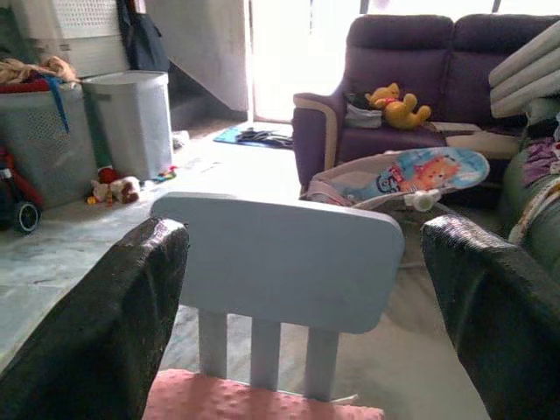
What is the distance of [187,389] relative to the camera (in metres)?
0.549

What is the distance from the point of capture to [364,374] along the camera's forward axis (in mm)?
958

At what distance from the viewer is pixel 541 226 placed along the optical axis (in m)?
0.978

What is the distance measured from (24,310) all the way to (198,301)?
38.02 inches

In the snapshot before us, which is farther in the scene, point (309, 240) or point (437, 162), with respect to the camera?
point (437, 162)

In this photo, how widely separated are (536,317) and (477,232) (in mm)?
26

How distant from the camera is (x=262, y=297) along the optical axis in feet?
1.711

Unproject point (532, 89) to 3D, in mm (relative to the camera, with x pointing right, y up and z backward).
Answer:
(948, 429, -1361)

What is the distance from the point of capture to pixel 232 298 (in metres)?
0.534

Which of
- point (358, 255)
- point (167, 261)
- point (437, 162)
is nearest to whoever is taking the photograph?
point (167, 261)

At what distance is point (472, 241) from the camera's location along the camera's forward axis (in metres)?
0.081

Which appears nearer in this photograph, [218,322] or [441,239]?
[441,239]

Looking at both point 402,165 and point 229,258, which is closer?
point 229,258

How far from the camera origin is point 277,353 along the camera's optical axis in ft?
1.809

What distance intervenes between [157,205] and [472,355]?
1.611 feet

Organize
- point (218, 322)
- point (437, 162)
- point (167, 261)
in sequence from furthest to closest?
point (437, 162) > point (218, 322) > point (167, 261)

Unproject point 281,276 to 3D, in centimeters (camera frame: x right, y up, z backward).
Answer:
(0.2, -10.0, -50.5)

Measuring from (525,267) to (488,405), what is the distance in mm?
34

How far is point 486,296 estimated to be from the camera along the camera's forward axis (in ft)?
0.242

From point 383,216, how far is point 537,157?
3.147 ft

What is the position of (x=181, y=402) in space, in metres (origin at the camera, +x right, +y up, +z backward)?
(-0.144, -0.292, -0.531)

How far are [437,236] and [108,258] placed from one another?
0.081 meters

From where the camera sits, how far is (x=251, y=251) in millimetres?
504
